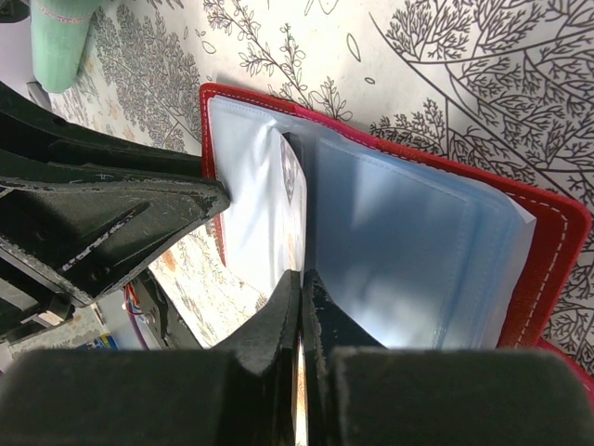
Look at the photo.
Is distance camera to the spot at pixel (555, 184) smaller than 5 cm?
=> nope
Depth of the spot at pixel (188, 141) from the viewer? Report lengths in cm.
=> 23.2
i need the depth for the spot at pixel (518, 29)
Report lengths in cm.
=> 8.7
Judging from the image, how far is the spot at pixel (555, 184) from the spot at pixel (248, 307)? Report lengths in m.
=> 0.192
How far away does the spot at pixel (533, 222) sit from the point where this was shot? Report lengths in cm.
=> 9.0
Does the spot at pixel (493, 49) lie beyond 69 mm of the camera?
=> yep
